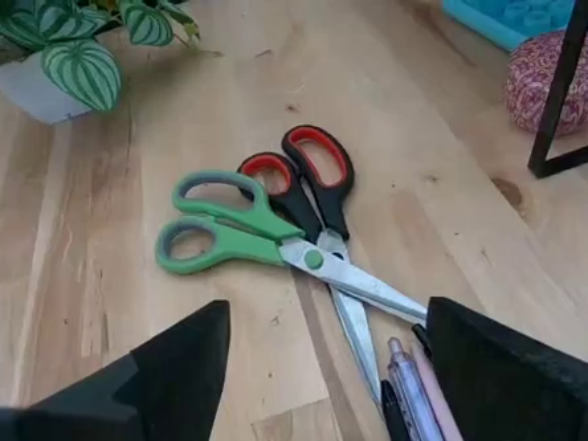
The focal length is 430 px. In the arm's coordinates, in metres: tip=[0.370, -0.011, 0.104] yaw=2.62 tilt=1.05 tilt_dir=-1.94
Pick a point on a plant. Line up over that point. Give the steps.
Plant: at (50, 27)
Where the gripper would land: (372, 431)
Offset right in the image ~ -0.198 m
Offset up in the image ~ 0.274 m
Image right, in the arm's axes = (cos(yaw), sin(yaw)) = (cos(2.62), sin(2.62)) = (-0.867, 0.498)
Image up, in the arm's axes = (-sin(yaw), cos(yaw)) = (-0.498, -0.867)
Move = offset right * image right + offset up * image up = -0.198 * (-0.867, 0.498) + 0.274 * (-0.498, -0.867) = (0.035, -0.336) m
Target = tip + move = (0.370, -0.011) + (0.035, -0.336) = (0.405, -0.347) m
Distance to move = sqrt(0.035**2 + (-0.336)**2) = 0.338 m
Lined up before moving (within 0.02 m)? 0.338 >= 0.02, so no
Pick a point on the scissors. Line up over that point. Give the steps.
Scissors: at (327, 233)
Where the gripper would land: (372, 431)
Offset right in the image ~ -0.012 m
Offset up in the image ~ 0.109 m
Image right, in the arm's axes = (cos(yaw), sin(yaw)) = (cos(2.62), sin(2.62)) = (-0.867, 0.498)
Image up, in the arm's axes = (-sin(yaw), cos(yaw)) = (-0.498, -0.867)
Move = offset right * image right + offset up * image up = -0.012 * (-0.867, 0.498) + 0.109 * (-0.498, -0.867) = (-0.044, -0.100) m
Target = tip + move = (0.370, -0.011) + (-0.044, -0.100) = (0.326, -0.111) m
Distance to move = sqrt((-0.044)**2 + (-0.100)**2) = 0.109 m
Lined up before moving (within 0.02 m)? 0.109 >= 0.02, so no
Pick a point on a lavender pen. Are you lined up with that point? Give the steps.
Lavender pen: at (424, 431)
Where the gripper would land: (372, 431)
Offset right in the image ~ 0.022 m
Offset up in the image ~ -0.005 m
Image right, in the arm's axes = (cos(yaw), sin(yaw)) = (cos(2.62), sin(2.62)) = (-0.867, 0.498)
Image up, in the arm's axes = (-sin(yaw), cos(yaw)) = (-0.498, -0.867)
Move = offset right * image right + offset up * image up = 0.022 * (-0.867, 0.498) + (-0.005) * (-0.498, -0.867) = (-0.017, 0.015) m
Target = tip + move = (0.370, -0.011) + (-0.017, 0.015) = (0.353, 0.004) m
Distance to move = sqrt((-0.017)**2 + 0.015**2) = 0.023 m
Lined up (within 0.02 m)? 0.023 >= 0.02, so no
